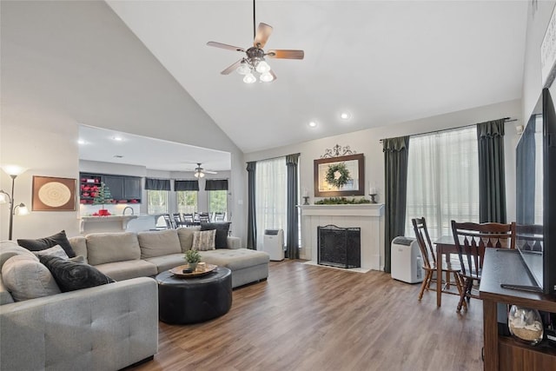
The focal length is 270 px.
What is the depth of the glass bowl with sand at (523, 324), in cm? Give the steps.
Opposite edges: (531, 309), (531, 344)
Actual size ≈ 15.3 cm
Size in the image = 344 − 309 = 35 px
Distance from the camera = focal length × actual size / size in the image = 270 × 15.3 / 35 = 118.0 cm
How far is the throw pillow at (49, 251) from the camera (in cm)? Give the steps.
Opposite edges: (33, 252), (68, 256)
Actual size ≈ 37.0 cm
Size in the image = √((68 − 33)² + (256 − 252)²) = 35 px
Distance from the camera = focal length × actual size / size in the image = 270 × 37.0 / 35 = 285.4 cm
